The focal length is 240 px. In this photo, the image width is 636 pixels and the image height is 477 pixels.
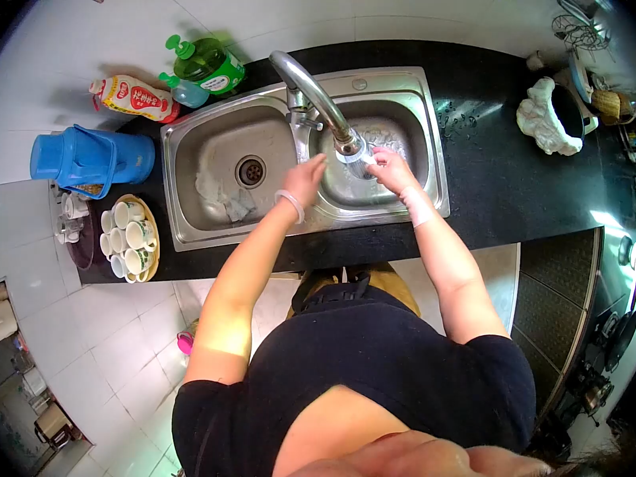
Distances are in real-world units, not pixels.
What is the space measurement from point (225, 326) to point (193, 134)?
2.091 ft

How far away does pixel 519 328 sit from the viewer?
3.735ft

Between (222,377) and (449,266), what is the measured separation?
350 millimetres

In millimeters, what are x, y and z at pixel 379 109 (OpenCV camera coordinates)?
(171, -360, 599)

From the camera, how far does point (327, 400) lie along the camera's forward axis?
183 mm

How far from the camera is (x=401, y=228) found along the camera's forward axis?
1.809 ft

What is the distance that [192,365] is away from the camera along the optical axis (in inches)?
9.16

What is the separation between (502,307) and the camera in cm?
126.8

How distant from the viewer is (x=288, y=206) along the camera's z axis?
41.5 cm

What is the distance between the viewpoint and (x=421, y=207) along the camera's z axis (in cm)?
38.2

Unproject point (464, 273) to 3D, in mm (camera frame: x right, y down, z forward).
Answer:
(226, 53, 326)

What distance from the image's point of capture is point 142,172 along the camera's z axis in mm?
585

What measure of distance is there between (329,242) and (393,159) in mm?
247

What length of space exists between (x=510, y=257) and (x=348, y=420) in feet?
5.057

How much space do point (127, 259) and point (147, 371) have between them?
1.055 meters

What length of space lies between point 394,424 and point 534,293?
4.985 feet

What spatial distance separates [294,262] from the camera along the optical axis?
0.593m

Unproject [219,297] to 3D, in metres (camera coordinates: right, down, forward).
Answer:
(-0.143, 0.085, 0.326)
